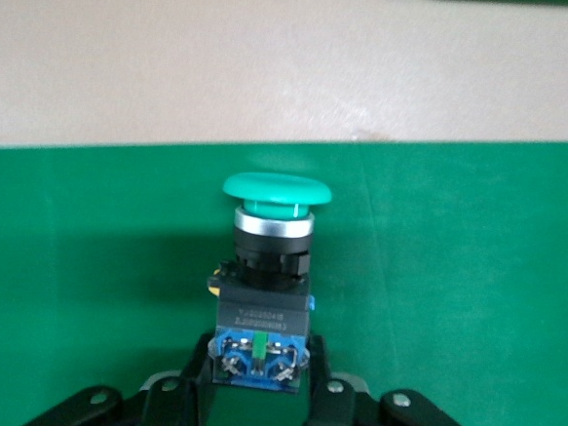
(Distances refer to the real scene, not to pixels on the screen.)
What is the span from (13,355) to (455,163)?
20.5 centimetres

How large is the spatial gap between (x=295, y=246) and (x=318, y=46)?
14.2 cm

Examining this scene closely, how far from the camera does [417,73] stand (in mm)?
219

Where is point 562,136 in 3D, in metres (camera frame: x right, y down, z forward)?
(0.165, -0.045, 0.220)

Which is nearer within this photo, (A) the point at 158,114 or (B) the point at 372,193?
(B) the point at 372,193

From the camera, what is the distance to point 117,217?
0.512 ft

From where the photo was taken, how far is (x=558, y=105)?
218 mm

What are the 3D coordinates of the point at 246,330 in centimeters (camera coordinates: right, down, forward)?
(-1.3, 4.0, 12.8)

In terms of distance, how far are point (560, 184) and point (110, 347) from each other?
7.90 inches

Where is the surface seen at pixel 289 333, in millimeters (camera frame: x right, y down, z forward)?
(2, 41, 127)

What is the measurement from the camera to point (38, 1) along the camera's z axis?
0.723ft

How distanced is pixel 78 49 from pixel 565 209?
0.264m

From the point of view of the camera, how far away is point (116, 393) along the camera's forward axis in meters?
0.112

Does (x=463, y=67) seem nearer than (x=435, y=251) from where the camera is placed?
No

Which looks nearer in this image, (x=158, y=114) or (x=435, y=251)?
(x=435, y=251)

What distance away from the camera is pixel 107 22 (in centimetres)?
22.1

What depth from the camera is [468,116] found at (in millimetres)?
220

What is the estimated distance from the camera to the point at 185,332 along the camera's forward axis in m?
0.160

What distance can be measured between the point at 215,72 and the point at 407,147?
127 mm

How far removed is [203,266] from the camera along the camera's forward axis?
157mm

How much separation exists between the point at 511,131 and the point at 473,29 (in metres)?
0.062
